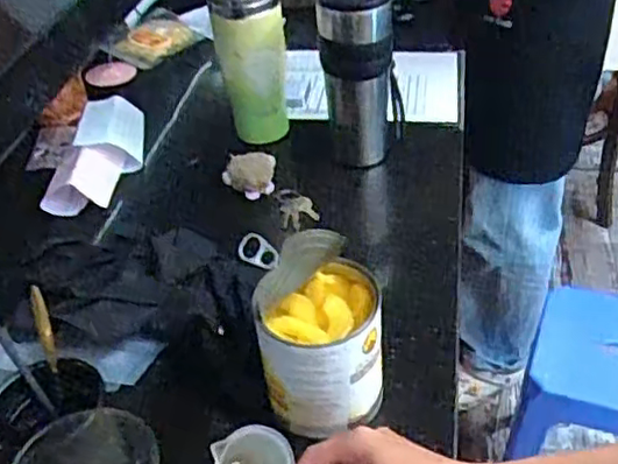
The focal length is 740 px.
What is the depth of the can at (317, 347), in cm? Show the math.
Opposite edges: (315, 229), (320, 440)
Real size ≈ 17.1 cm
Apparent size = √((320 − 315)² + (440 − 229)²) = 211 px
Distance from the camera = focal length × real size / apparent size = 740 × 17.1 / 211 = 60.0 cm
